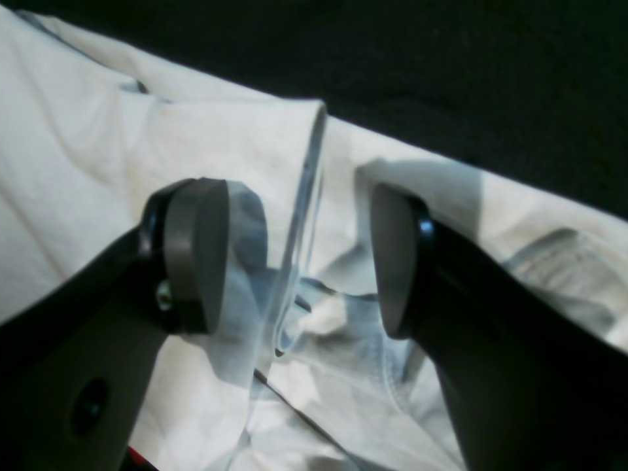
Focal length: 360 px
What's the distance to pixel x=562, y=292 from the camera position, in m?
about 0.117 m
what depth is pixel x=460, y=71 at
[m]
about 0.117 m
Need depth of pixel x=456, y=91 from the camera. [m]
about 0.119 m
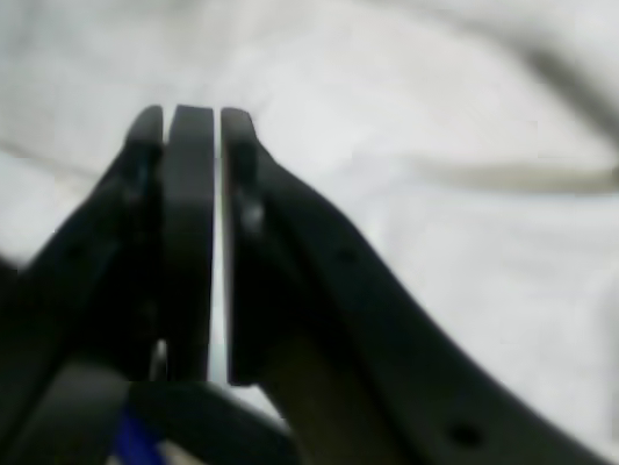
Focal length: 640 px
What's the distance to the T-shirt near x=447, y=136 from the camera position, in m?
about 0.202 m
what depth is pixel x=577, y=434 at
[m]
about 0.215 m
Need depth of pixel x=163, y=41 from the camera. [m]
about 0.186 m
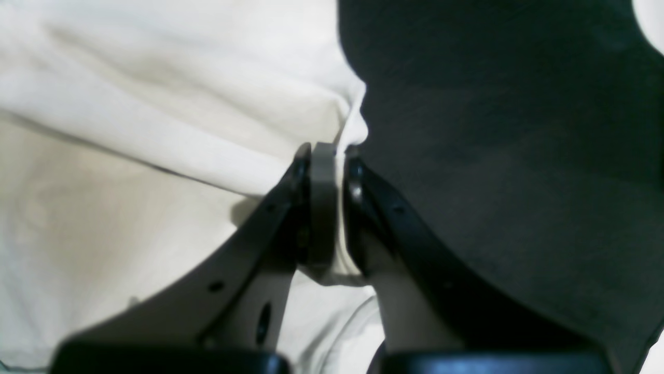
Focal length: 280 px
What's the distance to pixel x=208, y=238 from the camera position, in m?
about 0.152 m
what depth is the T-shirt near x=156, y=104 at
[m]
about 0.145 m
Need depth of pixel x=615, y=280 from the camera. [m]
about 0.214 m
